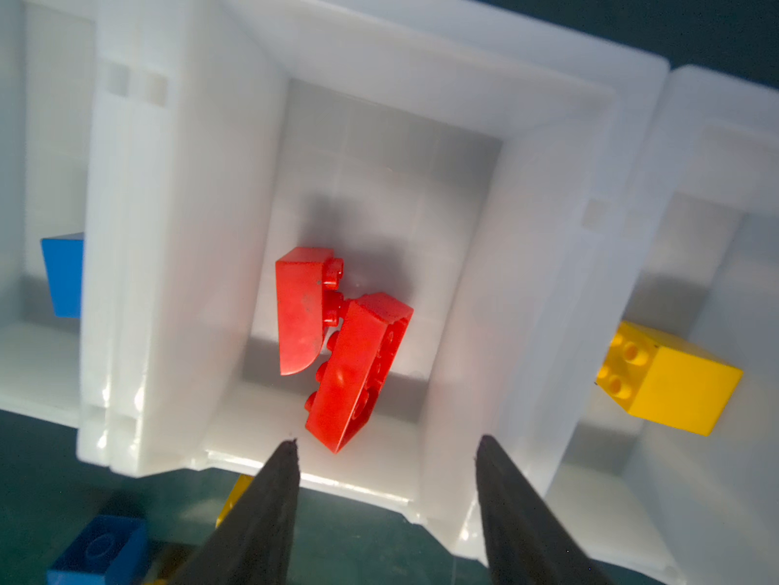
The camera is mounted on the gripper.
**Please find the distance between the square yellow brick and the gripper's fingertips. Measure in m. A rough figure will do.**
0.13

